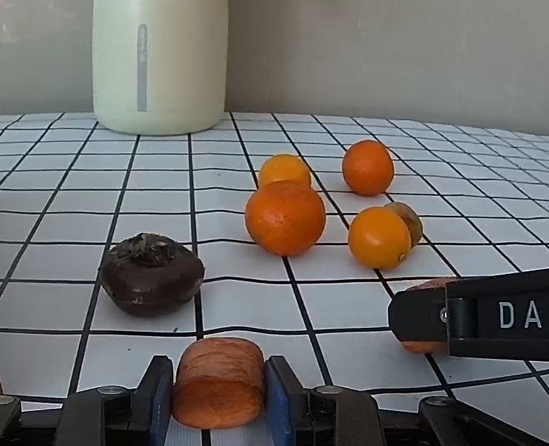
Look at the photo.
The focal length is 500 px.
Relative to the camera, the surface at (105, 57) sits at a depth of 42 cm.
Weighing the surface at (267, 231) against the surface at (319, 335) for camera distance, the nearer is the surface at (319, 335).
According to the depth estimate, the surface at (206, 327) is 20 cm from the camera.
